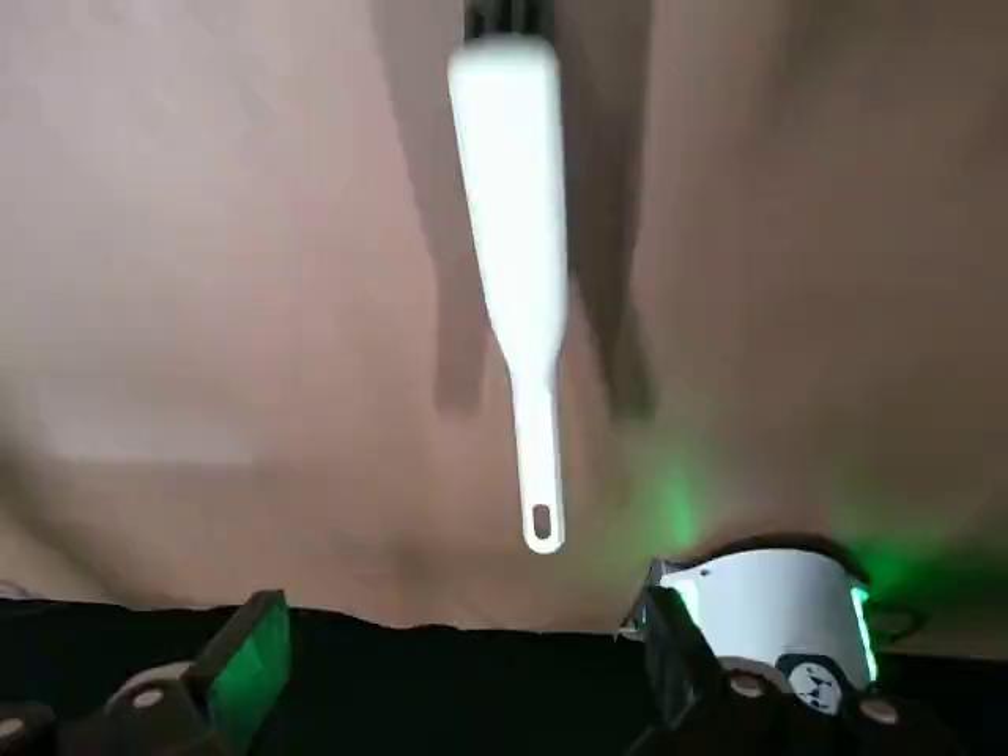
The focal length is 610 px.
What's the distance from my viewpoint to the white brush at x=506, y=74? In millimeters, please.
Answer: 208
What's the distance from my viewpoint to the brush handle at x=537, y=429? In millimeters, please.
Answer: 320
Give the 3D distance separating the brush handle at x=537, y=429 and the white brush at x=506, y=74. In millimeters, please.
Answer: 173
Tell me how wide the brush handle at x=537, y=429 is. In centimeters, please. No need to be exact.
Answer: 2
